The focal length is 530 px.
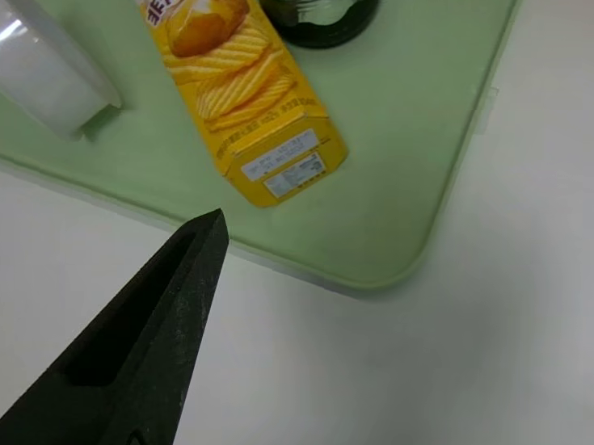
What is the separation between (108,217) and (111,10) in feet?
0.520

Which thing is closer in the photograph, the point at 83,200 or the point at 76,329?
the point at 76,329

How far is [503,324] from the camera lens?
24.8 centimetres

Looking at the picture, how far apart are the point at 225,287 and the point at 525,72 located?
0.213m

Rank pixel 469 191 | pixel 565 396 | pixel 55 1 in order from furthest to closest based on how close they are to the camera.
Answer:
pixel 55 1 > pixel 469 191 > pixel 565 396

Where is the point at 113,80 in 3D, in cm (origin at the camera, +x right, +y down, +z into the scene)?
(-12.0, -9.5, 37.9)

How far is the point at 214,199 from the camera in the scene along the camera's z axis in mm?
323

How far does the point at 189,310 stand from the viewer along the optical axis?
101mm

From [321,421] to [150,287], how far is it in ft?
0.627

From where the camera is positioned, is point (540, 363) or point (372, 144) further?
point (372, 144)

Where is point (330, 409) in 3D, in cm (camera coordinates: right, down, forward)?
(1.7, 9.5, 26.2)

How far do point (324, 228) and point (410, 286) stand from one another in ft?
0.192

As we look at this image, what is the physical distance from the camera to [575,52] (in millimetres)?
286

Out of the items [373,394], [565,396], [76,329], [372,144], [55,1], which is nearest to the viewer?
[565,396]

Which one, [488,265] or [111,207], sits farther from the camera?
[111,207]

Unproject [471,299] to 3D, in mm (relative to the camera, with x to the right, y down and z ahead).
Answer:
(90, 39, 258)

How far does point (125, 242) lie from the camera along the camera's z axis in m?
0.335

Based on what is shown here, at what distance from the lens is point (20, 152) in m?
0.383

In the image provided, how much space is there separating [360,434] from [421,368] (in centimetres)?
4.4

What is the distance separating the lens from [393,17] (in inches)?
12.94

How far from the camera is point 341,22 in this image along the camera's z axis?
31.0 centimetres

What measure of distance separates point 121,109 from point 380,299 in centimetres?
21.6

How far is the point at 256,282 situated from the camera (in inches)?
11.78
